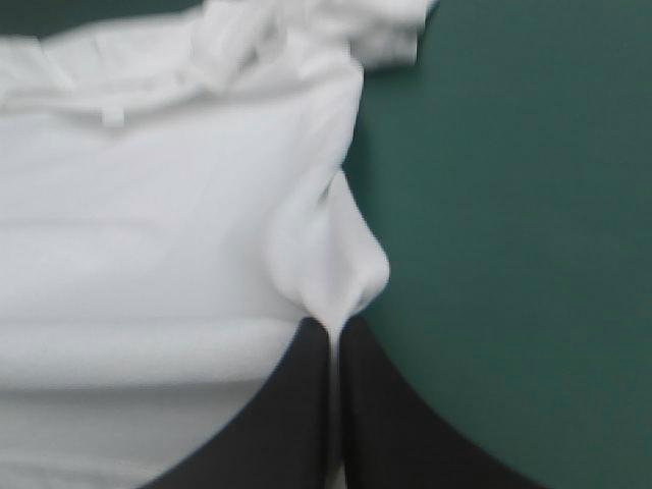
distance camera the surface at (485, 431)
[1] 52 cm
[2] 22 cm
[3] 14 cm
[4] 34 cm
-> 4
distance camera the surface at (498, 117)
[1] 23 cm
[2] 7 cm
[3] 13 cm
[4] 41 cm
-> 4
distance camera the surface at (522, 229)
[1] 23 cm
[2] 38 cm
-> 2
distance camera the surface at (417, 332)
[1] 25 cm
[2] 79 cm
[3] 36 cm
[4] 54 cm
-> 3
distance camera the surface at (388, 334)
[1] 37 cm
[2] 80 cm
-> 1
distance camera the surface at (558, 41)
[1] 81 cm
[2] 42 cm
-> 2
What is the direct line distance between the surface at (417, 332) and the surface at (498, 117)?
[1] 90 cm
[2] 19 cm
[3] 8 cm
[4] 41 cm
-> 2
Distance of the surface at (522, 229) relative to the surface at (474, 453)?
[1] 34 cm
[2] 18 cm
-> 1
